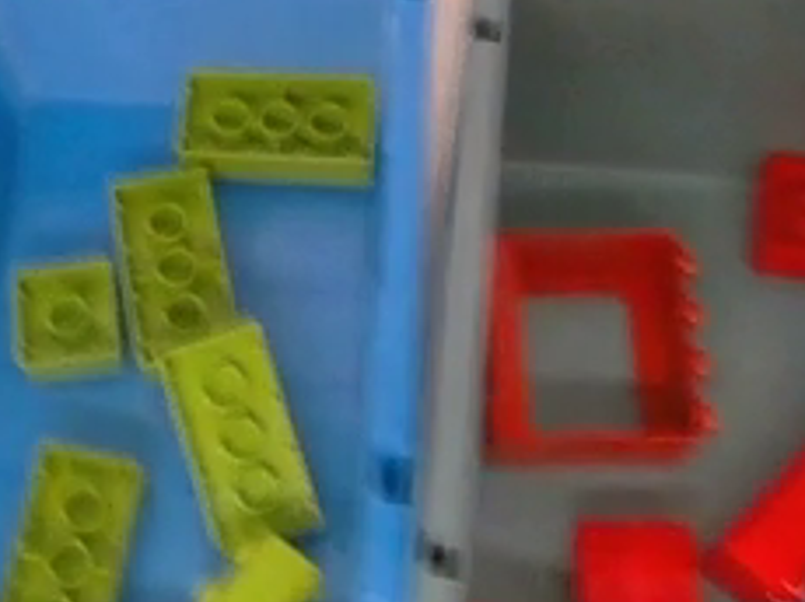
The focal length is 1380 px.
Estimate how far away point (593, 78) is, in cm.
40.8
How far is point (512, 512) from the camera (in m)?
0.41
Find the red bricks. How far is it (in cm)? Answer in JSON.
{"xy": [645, 593], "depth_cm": 37.9}
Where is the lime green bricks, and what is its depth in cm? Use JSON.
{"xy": [225, 418], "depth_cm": 40.4}
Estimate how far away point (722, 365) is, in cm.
42.5
